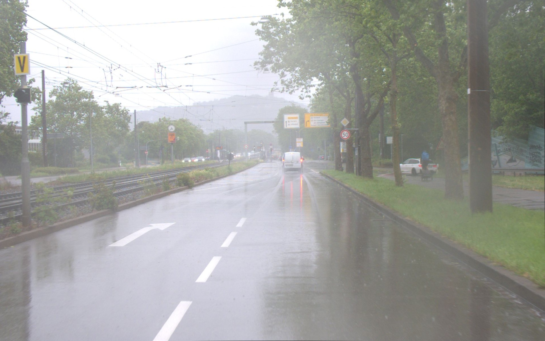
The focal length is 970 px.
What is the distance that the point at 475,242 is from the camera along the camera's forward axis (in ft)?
47.0

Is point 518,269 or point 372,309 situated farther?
point 518,269

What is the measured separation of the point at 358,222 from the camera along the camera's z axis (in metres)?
60.1

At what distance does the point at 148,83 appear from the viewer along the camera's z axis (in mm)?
19112

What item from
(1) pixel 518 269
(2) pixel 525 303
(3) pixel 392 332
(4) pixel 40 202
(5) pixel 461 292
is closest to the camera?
(3) pixel 392 332

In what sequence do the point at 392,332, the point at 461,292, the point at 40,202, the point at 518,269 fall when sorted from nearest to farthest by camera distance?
the point at 392,332 → the point at 518,269 → the point at 40,202 → the point at 461,292

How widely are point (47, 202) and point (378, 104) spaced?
112 ft

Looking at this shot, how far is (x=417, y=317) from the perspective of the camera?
9.05m

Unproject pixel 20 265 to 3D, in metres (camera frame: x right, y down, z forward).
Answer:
(-4.76, 1.86, 18.51)

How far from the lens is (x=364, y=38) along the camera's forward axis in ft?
156

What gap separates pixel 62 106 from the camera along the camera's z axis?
1875 cm

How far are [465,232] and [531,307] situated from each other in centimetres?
668

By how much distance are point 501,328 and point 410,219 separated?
12388 mm

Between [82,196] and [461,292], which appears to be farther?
[461,292]

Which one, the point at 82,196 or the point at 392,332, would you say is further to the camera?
the point at 82,196

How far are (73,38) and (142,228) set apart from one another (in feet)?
12.8

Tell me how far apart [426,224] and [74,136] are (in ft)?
23.0

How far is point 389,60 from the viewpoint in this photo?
46.6 meters

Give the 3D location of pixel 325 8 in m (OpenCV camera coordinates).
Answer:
(2.18, -6.28, 38.84)

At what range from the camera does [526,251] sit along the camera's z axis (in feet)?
41.2

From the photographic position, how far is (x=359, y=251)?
60.0 metres

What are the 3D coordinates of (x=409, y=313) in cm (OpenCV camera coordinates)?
(132, 138, 922)

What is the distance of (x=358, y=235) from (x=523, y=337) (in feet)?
169
